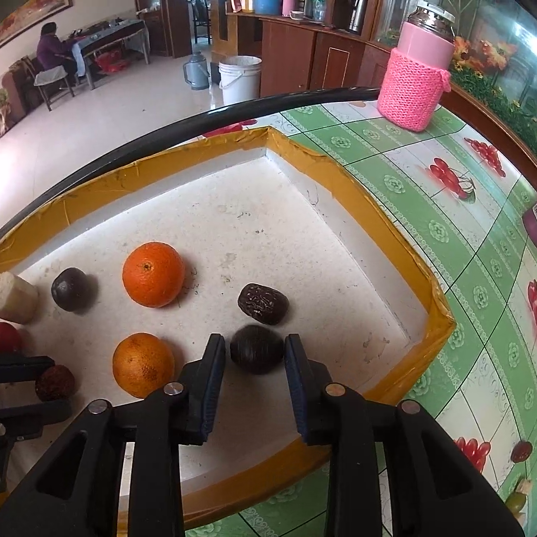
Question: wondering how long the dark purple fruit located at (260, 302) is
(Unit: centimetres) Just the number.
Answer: 2.5

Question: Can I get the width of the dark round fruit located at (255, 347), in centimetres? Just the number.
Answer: 2.6

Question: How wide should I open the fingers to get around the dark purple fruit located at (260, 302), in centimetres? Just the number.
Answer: 1.8

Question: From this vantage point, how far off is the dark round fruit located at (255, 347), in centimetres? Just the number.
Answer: 11.6

